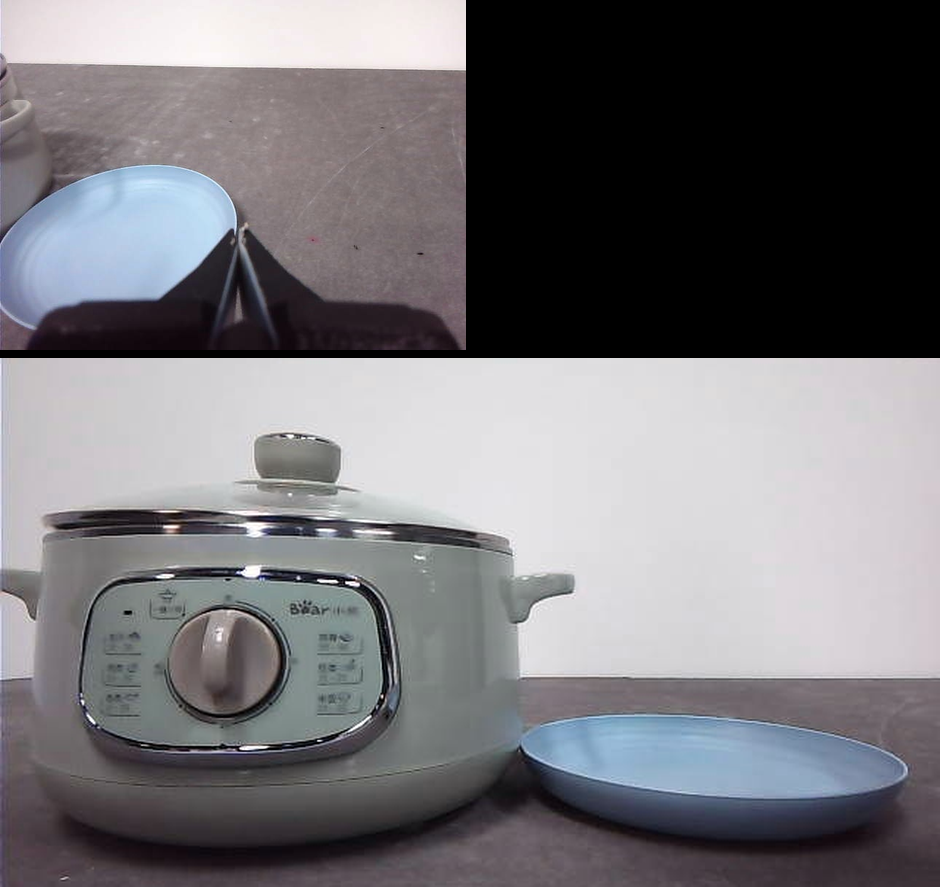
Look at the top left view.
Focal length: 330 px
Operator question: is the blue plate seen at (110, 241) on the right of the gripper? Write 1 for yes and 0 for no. 0
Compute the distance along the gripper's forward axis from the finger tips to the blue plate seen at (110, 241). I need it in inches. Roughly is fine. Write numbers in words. Six inches.
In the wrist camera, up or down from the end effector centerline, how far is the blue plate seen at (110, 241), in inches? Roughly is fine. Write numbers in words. Down by four inches.
